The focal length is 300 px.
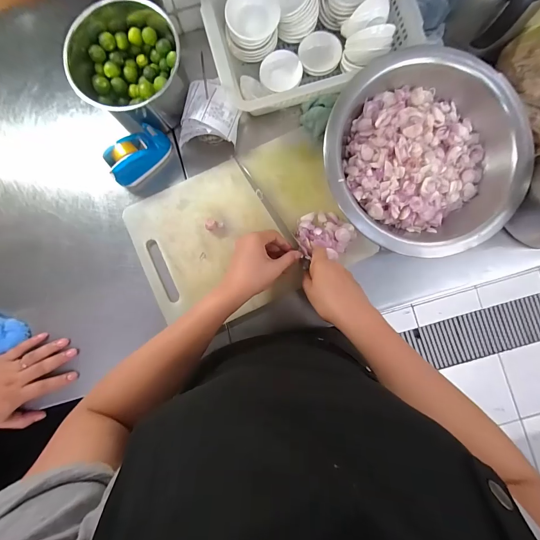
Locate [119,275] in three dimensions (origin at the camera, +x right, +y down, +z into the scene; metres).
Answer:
(-0.276, 0.008, 0.534)

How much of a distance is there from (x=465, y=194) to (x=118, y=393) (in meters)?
0.587

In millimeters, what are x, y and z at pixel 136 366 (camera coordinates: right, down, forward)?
(-165, 117, 367)

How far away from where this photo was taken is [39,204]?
0.524 meters

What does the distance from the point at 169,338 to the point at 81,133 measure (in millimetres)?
434

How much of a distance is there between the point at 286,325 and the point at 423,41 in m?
0.499

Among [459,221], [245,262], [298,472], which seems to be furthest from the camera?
[459,221]

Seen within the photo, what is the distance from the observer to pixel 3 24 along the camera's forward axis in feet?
1.707

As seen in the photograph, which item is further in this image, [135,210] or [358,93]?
[135,210]

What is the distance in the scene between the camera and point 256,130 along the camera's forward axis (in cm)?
55.3

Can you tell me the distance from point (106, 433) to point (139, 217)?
1.123ft

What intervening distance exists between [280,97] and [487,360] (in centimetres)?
150.7

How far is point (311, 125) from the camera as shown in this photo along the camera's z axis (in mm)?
516

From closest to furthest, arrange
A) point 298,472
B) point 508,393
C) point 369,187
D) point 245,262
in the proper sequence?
point 298,472 < point 245,262 < point 369,187 < point 508,393

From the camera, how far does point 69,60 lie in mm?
420

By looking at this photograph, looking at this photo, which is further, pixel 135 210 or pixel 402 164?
pixel 135 210

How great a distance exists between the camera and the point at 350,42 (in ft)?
1.535

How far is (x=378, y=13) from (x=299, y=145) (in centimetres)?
22.5

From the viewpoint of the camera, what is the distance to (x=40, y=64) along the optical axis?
53.3 cm

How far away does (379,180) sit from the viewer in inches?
18.38

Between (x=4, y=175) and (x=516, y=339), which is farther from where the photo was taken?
(x=516, y=339)

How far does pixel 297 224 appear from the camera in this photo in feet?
1.711

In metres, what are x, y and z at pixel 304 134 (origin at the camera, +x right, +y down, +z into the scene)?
(0.060, -0.245, 0.532)
